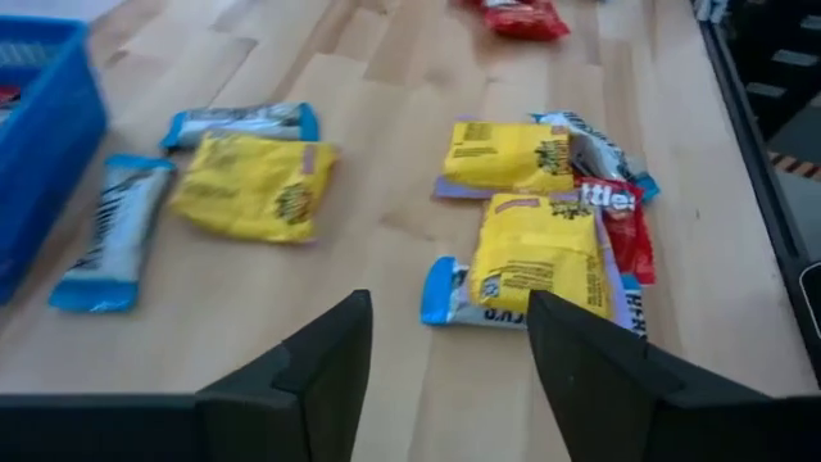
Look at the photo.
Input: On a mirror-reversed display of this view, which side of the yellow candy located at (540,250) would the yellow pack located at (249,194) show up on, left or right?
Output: right
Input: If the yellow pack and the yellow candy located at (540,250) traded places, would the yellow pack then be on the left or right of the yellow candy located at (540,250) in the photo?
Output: right
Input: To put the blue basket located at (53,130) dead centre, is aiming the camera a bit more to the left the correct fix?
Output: yes
